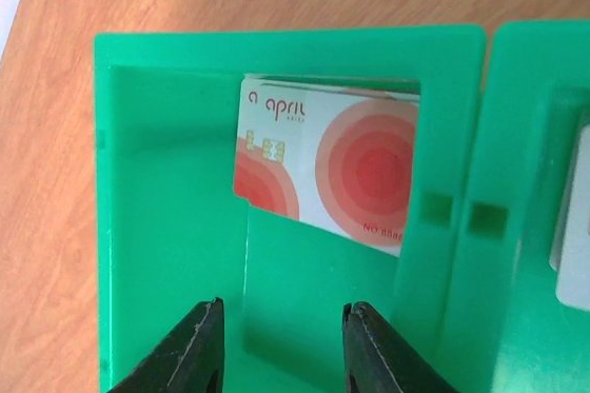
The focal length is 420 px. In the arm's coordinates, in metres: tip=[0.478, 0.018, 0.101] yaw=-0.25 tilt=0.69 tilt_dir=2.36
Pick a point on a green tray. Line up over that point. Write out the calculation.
Green tray: pixel (176, 229)
Where the gripper would land: (397, 249)
Offset right in the image ≈ -0.079 m
Offset up in the image ≈ 0.003 m
Image right, in the arm's axes = (cos(yaw), sin(yaw)) = (cos(-0.25), sin(-0.25)) = (0.969, -0.247)
Image up, in the arm's axes = (-sin(yaw), cos(yaw)) = (0.247, 0.969)
Move = offset right * image right + offset up * image up = -0.079 * (0.969, -0.247) + 0.003 * (0.247, 0.969) = (-0.076, 0.022) m
Target = tip + move = (0.478, 0.018) + (-0.076, 0.022) = (0.402, 0.040) m
Distance to move = sqrt((-0.076)^2 + 0.022^2) = 0.079 m
Lined up to begin with (within 0.02 m)? 0.079 >= 0.02, so no
